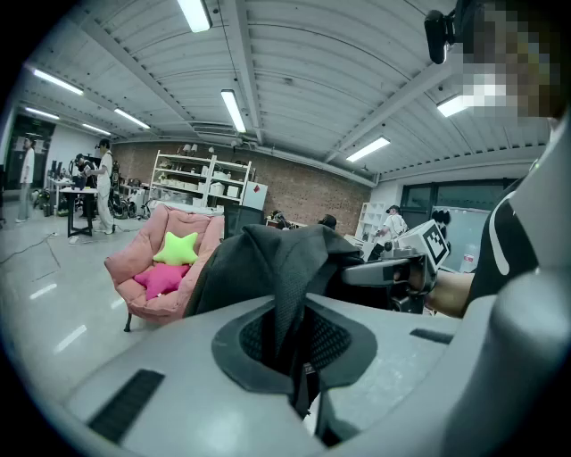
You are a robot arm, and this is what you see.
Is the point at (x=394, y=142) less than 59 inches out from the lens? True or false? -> false
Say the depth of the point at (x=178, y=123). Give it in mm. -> About 2694 millimetres.
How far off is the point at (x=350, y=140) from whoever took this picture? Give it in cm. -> 234.6 centimetres or so.
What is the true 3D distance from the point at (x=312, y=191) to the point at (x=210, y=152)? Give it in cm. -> Looks like 327.4 centimetres.
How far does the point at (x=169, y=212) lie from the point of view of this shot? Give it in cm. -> It's 95.9 centimetres away.
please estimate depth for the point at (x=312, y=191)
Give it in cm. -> Roughly 412.3 centimetres from the viewpoint.
